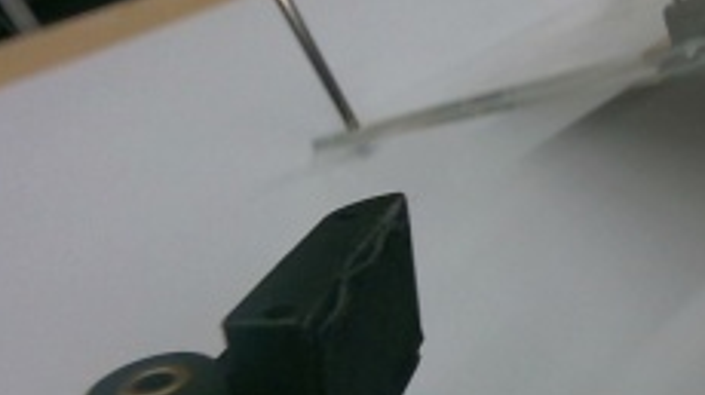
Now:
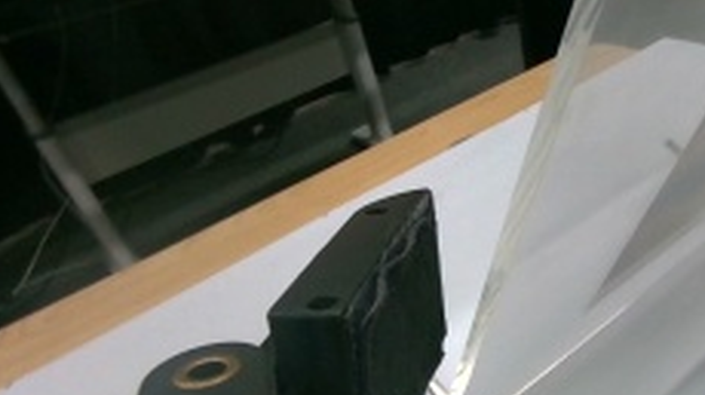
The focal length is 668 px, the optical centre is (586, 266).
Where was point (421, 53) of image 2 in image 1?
out of view
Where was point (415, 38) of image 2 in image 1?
out of view
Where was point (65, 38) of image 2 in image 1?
out of view
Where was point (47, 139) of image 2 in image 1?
out of view
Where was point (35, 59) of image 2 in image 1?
out of view
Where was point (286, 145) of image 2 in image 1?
out of view
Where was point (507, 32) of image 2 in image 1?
out of view
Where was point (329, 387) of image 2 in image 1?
on the gripper
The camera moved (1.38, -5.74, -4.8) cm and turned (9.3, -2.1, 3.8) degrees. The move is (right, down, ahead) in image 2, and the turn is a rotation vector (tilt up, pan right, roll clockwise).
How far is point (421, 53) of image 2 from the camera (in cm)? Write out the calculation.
Same point in image 1: out of view, so can't triangulate
Estimated depth ≈ 250.2 cm
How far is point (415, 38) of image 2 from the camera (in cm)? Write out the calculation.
Same point in image 1: out of view, so can't triangulate
Estimated depth ≈ 244.6 cm
